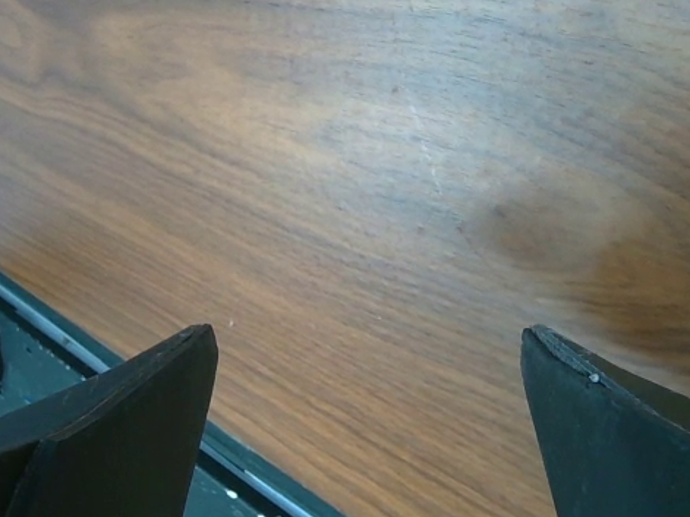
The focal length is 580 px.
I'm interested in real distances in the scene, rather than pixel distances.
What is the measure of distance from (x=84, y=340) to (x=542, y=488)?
308 millimetres

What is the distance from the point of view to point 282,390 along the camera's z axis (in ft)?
0.918

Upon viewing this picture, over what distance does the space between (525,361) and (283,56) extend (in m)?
0.149

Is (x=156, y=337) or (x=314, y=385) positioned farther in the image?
(x=156, y=337)

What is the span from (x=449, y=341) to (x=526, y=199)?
63 mm

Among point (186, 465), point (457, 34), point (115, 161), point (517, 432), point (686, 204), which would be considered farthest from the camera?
point (115, 161)

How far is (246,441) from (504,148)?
211 mm

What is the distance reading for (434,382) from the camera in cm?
22.4

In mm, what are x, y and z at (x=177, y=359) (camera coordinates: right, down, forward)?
(-35, 21, 121)

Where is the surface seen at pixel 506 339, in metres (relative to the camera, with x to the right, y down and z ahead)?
(0.057, 0.028, 0.200)

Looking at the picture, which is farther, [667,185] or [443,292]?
[443,292]

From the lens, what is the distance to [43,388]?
1.430ft

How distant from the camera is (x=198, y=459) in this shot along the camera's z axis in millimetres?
345

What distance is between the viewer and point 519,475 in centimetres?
21.2

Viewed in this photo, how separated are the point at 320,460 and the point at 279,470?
0.035 m

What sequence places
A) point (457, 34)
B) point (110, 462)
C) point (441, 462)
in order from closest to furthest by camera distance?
point (110, 462)
point (457, 34)
point (441, 462)

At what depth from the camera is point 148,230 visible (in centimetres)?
30.8

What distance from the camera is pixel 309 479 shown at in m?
0.287

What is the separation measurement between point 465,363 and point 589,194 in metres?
0.078

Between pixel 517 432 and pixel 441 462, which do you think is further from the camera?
pixel 441 462

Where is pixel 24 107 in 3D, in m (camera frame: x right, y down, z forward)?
(-0.189, -0.089, 0.347)

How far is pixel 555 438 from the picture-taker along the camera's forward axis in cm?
11.8

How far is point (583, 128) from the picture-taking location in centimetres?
16.6
